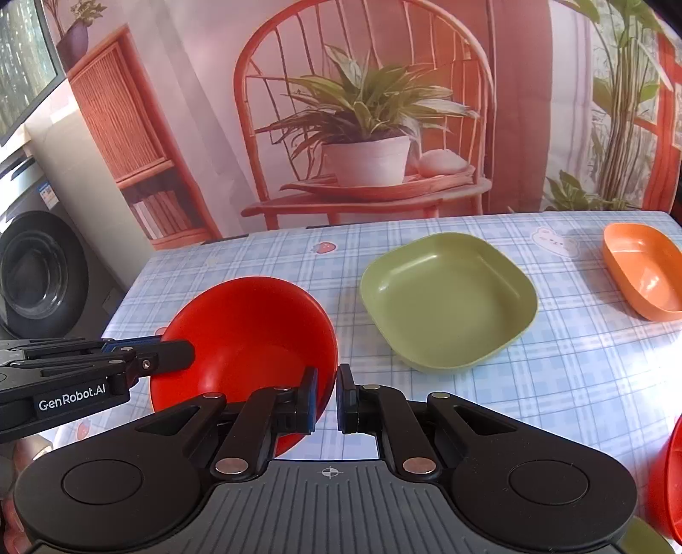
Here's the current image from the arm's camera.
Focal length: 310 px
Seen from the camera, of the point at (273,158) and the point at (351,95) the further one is the point at (273,158).
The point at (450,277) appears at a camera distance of 29.9cm.
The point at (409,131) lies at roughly 44.3cm from the camera.
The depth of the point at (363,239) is 39.1cm.
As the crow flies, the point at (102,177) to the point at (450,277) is 118.3cm.
